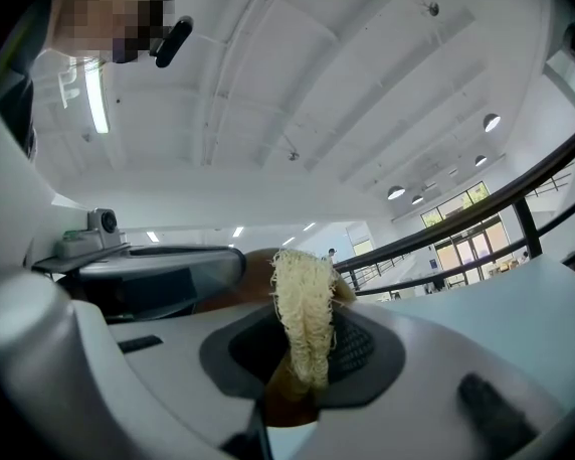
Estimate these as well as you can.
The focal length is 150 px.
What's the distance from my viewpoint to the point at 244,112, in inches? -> About 83.0 inches.
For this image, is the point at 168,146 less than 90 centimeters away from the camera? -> No.
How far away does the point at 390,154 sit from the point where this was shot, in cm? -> About 372.1 centimeters.
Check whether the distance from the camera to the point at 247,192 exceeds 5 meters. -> No.
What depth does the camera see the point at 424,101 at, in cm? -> About 204.1 centimeters.
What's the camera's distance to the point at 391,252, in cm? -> About 66.2 centimeters.
